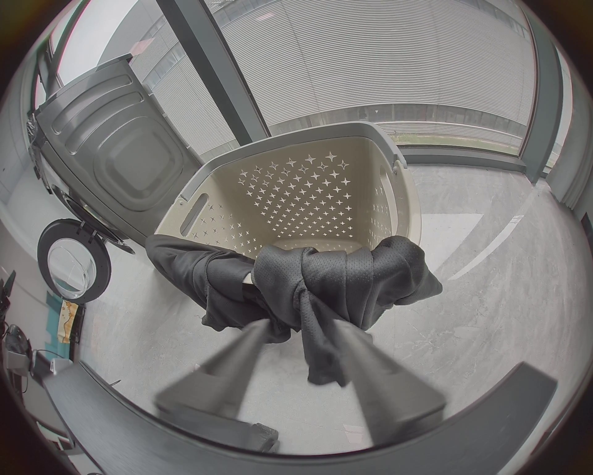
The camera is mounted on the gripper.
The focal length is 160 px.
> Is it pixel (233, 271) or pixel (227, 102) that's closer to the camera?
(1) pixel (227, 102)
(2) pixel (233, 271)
2
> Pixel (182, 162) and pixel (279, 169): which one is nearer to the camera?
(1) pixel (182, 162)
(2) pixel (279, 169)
2
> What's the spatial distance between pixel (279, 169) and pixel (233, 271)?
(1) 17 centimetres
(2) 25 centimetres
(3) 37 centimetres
2
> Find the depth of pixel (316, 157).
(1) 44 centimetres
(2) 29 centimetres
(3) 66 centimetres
2
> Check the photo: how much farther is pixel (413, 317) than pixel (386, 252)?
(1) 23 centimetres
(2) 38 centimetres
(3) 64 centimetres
1
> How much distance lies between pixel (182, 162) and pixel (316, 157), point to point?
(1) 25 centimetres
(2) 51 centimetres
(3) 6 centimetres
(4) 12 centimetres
2
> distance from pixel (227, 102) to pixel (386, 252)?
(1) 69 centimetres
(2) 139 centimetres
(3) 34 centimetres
1
